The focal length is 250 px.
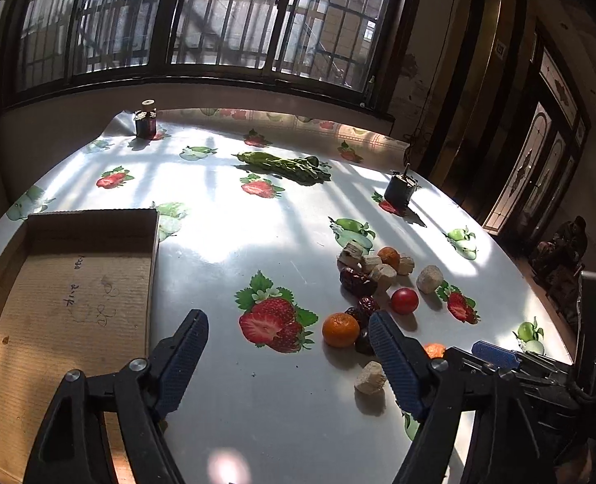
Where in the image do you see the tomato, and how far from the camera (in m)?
(404, 300), 0.256 m

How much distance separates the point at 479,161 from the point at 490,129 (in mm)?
220

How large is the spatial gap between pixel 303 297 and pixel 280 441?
146 mm

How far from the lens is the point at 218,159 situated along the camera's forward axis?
0.48 metres

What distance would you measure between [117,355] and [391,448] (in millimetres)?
236

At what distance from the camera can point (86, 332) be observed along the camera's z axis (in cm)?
15.0

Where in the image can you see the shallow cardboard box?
(65,296)

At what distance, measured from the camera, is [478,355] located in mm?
189

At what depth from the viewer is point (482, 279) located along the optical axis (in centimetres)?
36.5

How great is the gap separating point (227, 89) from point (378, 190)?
0.97 metres

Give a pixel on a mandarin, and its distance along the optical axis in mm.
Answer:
(340, 329), 205 mm

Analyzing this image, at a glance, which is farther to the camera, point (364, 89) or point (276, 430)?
point (364, 89)

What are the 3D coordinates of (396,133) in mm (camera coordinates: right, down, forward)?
(614, -671, 1385)

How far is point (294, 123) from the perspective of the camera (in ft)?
2.11

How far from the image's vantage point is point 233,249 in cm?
28.6

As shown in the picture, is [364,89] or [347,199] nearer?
[347,199]

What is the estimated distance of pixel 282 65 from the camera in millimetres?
1134

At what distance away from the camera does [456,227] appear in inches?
18.68

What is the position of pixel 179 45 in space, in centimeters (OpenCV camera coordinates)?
(-63.0, -107.6, 94.5)

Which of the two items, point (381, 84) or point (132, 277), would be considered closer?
point (132, 277)
